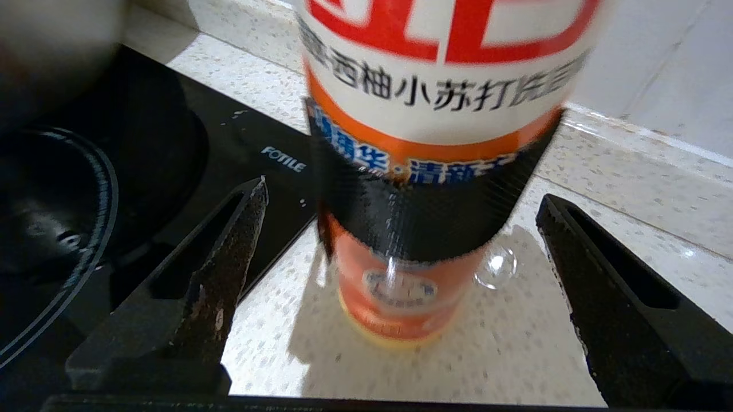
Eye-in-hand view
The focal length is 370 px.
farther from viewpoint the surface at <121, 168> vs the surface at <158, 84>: The surface at <158, 84>
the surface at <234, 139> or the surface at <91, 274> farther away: The surface at <234, 139>
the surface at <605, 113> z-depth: 21 cm
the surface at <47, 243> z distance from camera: 18 cm
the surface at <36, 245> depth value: 18 cm
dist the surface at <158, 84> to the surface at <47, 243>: 13 cm
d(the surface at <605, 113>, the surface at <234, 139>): 22 cm
